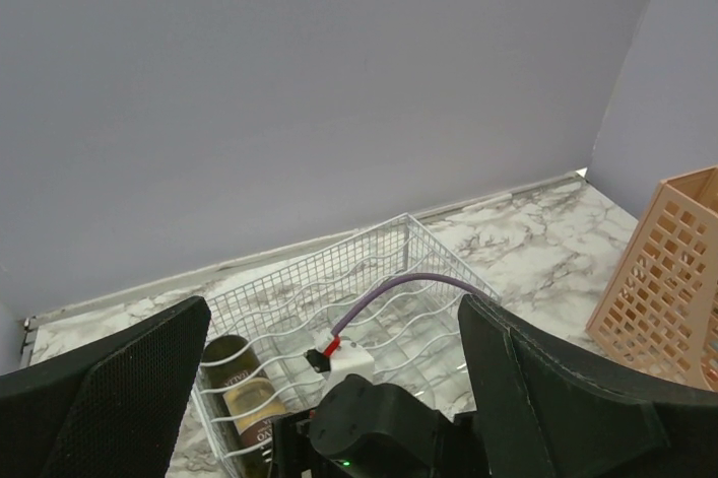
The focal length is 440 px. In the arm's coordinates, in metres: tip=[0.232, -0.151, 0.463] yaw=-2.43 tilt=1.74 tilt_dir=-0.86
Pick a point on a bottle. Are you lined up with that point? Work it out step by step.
Bottle: pixel (247, 431)
Where the gripper would land if lowered straight down: below the image
Error right in the image ≈ -0.123 m
Error up in the image ≈ 0.144 m
Image right, in the arm's axes = (cos(yaw), sin(yaw)) = (cos(-2.43), sin(-2.43)) = (-0.757, -0.653)
Image up, in the arm's axes = (-sin(yaw), cos(yaw)) = (0.653, -0.757)
Move = error right * image right + error up * image up = -0.123 * (-0.757, -0.653) + 0.144 * (0.653, -0.757) = (0.187, -0.029) m
Goal = tip + move = (0.232, -0.151) + (0.187, -0.029) = (0.419, -0.180) m
Length of the move = sqrt(0.187^2 + (-0.029)^2) = 0.189 m
Lined up (within 0.02 m)? 0.189 >= 0.02, so no
